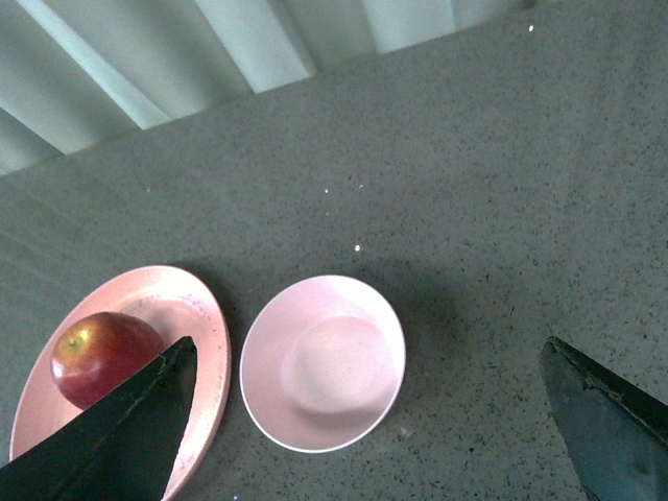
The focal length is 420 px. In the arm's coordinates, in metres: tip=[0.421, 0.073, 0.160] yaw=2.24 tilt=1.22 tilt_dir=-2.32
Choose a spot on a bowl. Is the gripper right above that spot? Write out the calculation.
Bowl: pixel (325, 361)
Spot straight below the gripper: (470, 486)
Error right in the picture ≈ -0.092 m
Error up in the picture ≈ 0.090 m
Picture right, in the arm's axes = (cos(yaw), sin(yaw)) = (cos(2.24), sin(2.24)) = (-0.620, 0.784)
Picture up, in the arm's axes = (-sin(yaw), cos(yaw)) = (-0.784, -0.620)
Move = error right × picture right + error up × picture up = -0.092 × (-0.620, 0.784) + 0.090 × (-0.784, -0.620) = (-0.014, -0.128) m
Goal = tip + move = (0.421, 0.073) + (-0.014, -0.128) = (0.407, -0.055) m
Length of the move = √((-0.014)² + (-0.128)²) = 0.129 m
Lined up (within 0.02 m)? 0.129 ≥ 0.02, so no
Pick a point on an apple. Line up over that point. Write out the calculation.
Apple: pixel (99, 356)
Spot straight below the gripper: (470, 486)
Error right in the picture ≈ -0.254 m
Error up in the picture ≈ 0.090 m
Picture right, in the arm's axes = (cos(yaw), sin(yaw)) = (cos(2.24), sin(2.24)) = (-0.620, 0.784)
Picture up, in the arm's axes = (-sin(yaw), cos(yaw)) = (-0.784, -0.620)
Move = error right × picture right + error up × picture up = -0.254 × (-0.620, 0.784) + 0.090 × (-0.784, -0.620) = (0.087, -0.255) m
Goal = tip + move = (0.421, 0.073) + (0.087, -0.255) = (0.508, -0.182) m
Length of the move = √(0.087² + (-0.255)²) = 0.269 m
Lined up already (within 0.02 m)? 0.269 ≥ 0.02, so no
